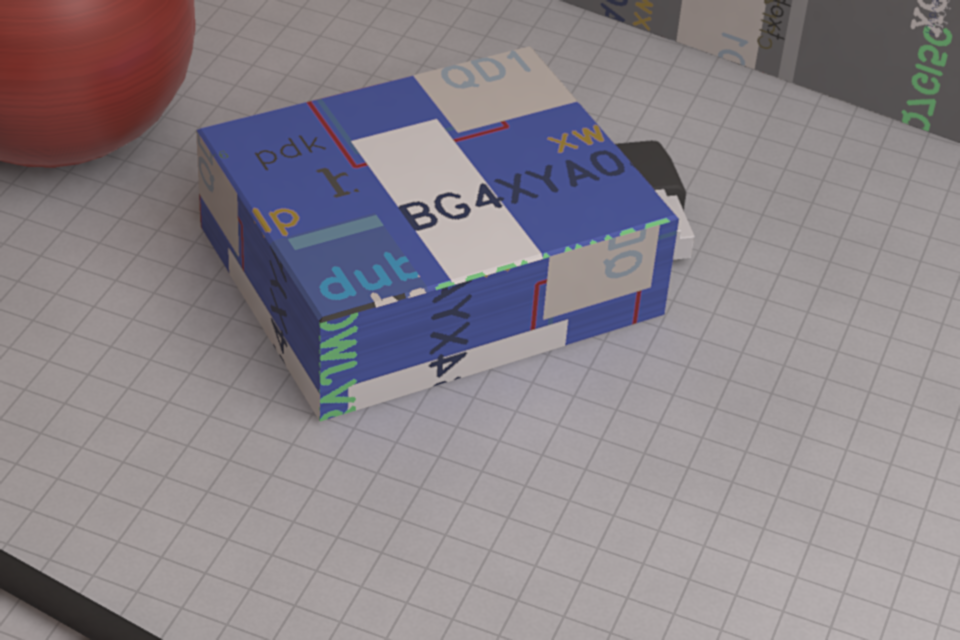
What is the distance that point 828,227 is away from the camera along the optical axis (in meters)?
0.495

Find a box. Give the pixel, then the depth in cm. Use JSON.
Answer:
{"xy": [431, 228], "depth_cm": 44.1}

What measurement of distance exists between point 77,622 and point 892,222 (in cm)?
21.8

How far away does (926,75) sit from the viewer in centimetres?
51.4

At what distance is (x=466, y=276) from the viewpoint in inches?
16.96

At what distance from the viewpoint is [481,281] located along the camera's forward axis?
433 millimetres

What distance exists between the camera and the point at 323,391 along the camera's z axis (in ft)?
1.418

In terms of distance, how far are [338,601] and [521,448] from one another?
5.6cm

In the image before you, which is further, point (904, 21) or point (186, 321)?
point (904, 21)

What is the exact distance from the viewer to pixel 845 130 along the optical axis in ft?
1.717

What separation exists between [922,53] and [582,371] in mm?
128

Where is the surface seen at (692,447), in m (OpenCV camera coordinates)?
(0.044, 0.027, 0.439)

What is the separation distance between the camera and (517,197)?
1.477 feet

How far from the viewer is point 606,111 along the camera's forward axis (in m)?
0.524

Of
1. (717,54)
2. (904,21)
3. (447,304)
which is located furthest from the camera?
(717,54)

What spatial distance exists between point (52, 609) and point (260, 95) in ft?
0.559

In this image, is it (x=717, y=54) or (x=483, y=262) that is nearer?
(x=483, y=262)

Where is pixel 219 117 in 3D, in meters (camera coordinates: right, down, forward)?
(-0.063, -0.049, 0.513)
